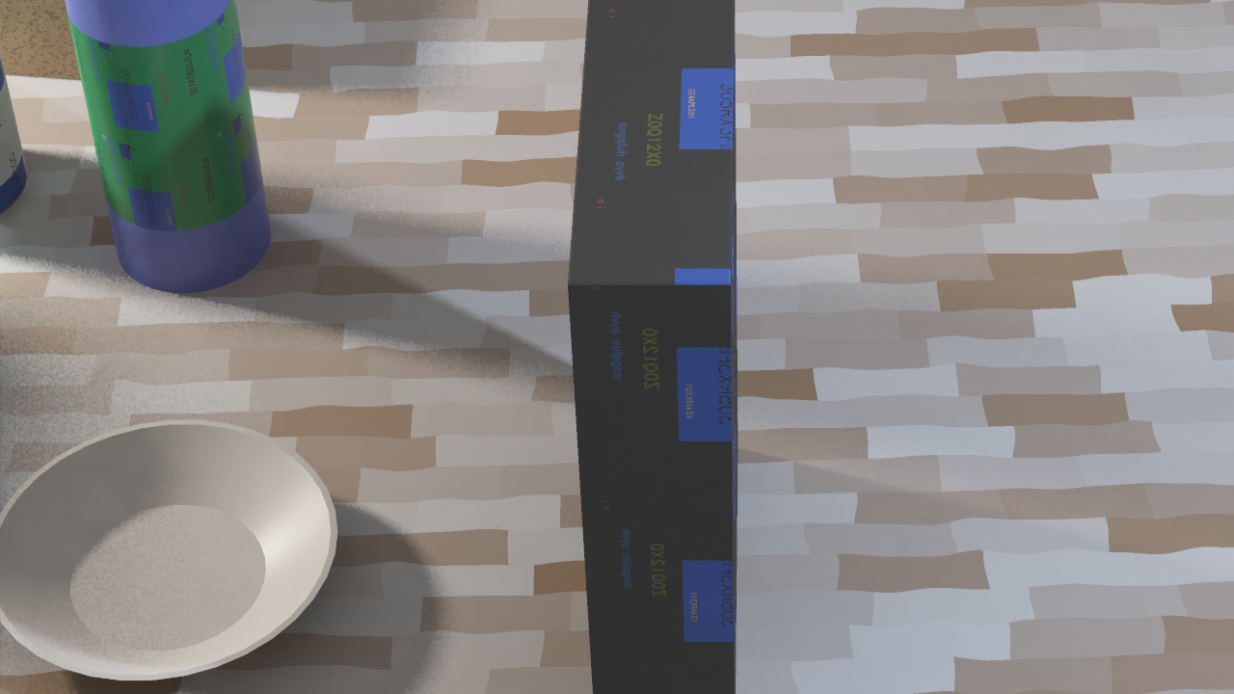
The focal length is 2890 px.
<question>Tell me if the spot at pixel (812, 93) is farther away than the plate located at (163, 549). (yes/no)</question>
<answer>yes</answer>
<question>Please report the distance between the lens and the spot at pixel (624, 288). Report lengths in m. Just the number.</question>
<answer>0.99</answer>
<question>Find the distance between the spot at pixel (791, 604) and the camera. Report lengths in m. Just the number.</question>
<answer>1.24</answer>
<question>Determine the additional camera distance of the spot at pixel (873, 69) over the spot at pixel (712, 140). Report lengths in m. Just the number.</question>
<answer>0.47</answer>
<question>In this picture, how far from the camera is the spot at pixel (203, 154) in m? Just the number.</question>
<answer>1.34</answer>
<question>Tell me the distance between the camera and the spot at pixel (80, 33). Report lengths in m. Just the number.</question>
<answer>1.31</answer>
